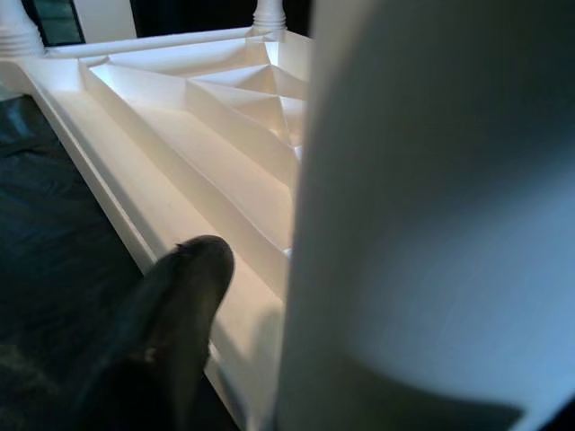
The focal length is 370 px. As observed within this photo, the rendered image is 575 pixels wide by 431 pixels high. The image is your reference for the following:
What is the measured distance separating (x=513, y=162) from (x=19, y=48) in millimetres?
435

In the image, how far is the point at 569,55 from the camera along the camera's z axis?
0.056 metres

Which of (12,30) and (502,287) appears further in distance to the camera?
(12,30)

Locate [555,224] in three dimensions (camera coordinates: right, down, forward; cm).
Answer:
(4.6, 0.2, 6.2)

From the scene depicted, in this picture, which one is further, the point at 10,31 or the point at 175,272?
the point at 10,31

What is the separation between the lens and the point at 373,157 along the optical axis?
3.24 inches

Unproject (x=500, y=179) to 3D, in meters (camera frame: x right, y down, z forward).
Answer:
(0.038, -0.006, 0.065)

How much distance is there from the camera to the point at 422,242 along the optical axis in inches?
2.80

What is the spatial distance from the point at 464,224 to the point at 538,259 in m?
0.013

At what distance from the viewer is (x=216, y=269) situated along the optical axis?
0.086 metres

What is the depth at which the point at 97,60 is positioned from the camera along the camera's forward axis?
0.355 meters

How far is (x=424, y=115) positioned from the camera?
68mm

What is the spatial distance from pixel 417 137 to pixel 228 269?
0.056 meters

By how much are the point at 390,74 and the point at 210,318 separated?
0.064m

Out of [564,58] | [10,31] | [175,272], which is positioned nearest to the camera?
[564,58]

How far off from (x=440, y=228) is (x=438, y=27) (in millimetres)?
37

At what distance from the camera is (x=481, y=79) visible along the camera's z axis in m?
0.060

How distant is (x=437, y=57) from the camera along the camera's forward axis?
6.6cm

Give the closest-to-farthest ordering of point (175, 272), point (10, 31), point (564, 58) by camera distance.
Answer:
point (564, 58)
point (175, 272)
point (10, 31)

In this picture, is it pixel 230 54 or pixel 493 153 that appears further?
pixel 230 54

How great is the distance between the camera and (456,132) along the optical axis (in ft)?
0.209

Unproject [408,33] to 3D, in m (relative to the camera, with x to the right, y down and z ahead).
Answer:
(0.024, -0.035, 0.071)
